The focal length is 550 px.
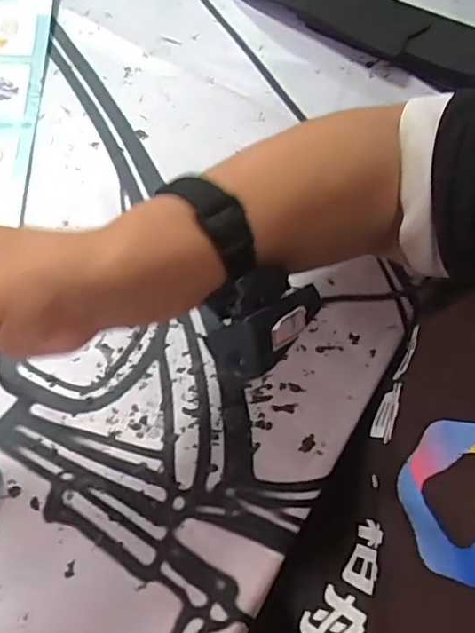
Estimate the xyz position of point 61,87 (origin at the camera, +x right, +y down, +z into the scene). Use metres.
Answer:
(-0.165, -0.215, 0.487)

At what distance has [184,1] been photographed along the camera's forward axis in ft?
1.81

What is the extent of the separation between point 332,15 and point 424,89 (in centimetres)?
11.3

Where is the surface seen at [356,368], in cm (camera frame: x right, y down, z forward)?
(8.1, 3.5, 38.7)

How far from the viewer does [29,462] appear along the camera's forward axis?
34.4 cm

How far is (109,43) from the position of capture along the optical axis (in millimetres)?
514

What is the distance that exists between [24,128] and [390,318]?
34.1 centimetres

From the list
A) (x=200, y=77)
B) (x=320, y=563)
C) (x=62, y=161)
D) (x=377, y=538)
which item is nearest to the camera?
(x=377, y=538)

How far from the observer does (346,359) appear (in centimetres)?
39.0

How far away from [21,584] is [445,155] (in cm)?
34.2

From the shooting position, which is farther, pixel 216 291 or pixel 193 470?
pixel 193 470

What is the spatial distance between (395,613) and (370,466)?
0.274ft

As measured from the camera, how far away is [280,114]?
1.580ft

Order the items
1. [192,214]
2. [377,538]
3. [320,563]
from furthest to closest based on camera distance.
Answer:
1. [320,563]
2. [377,538]
3. [192,214]

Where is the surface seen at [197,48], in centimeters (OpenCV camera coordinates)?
(-3.9, -26.4, 51.7)

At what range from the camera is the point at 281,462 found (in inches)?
14.09

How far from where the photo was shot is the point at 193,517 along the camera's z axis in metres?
0.34

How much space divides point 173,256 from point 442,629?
7.92 inches

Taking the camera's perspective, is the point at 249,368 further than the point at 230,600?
No

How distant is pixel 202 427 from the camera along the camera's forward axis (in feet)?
1.19

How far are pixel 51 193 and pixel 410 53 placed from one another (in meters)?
0.35

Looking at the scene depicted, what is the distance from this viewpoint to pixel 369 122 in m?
0.33

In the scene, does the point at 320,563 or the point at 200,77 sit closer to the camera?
the point at 320,563
